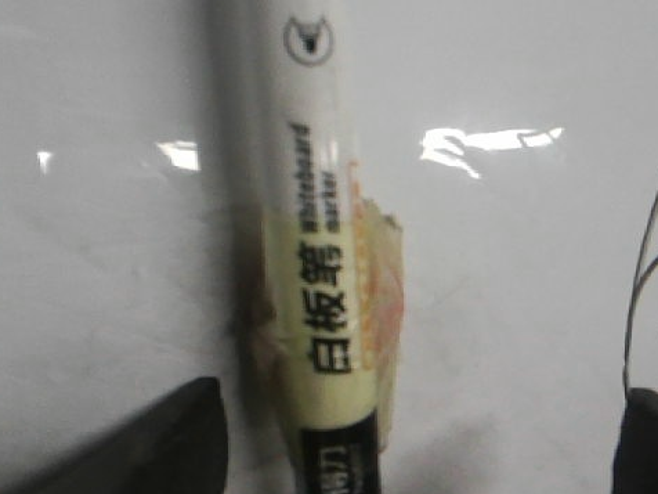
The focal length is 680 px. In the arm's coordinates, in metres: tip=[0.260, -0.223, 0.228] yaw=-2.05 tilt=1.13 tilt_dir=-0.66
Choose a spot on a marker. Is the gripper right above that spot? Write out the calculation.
Marker: pixel (317, 258)
Going straight down, the gripper lands at: (372, 487)
Offset right in the picture ≈ -0.027 m
Offset up in the picture ≈ 0.011 m
Picture right, in the arm's axes = (cos(yaw), sin(yaw)) = (cos(-2.05), sin(-2.05)) = (-0.461, -0.887)
Picture up, in the arm's axes = (-sin(yaw), cos(yaw)) = (0.887, -0.461)
Move = offset right * picture right + offset up * picture up = -0.027 * (-0.461, -0.887) + 0.011 * (0.887, -0.461) = (0.022, 0.019) m
New position = tip + move = (0.260, -0.223) + (0.022, 0.019) = (0.282, -0.204) m
Length of the move = sqrt(0.022^2 + 0.019^2) = 0.029 m
Lined up (within 0.02 m)? 0.029 >= 0.02, so no
